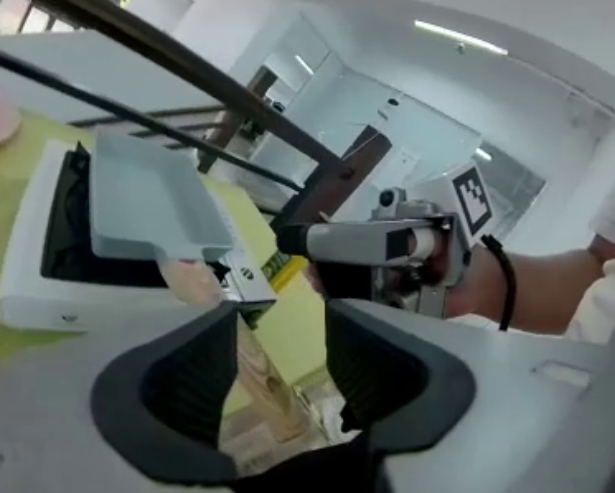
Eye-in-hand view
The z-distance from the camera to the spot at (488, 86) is 217 centimetres.
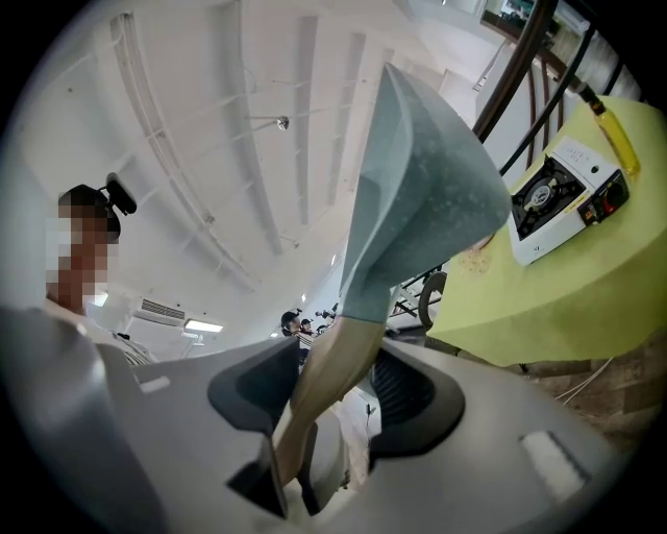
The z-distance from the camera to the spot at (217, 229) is 241 centimetres.
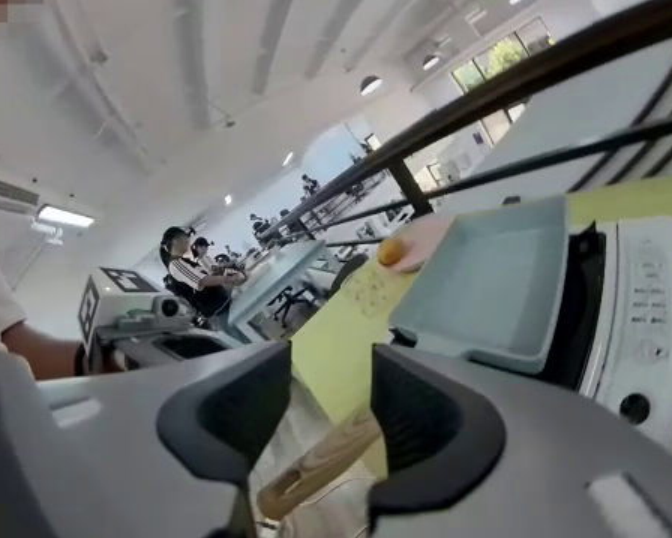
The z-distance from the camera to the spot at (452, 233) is 29 centimetres.
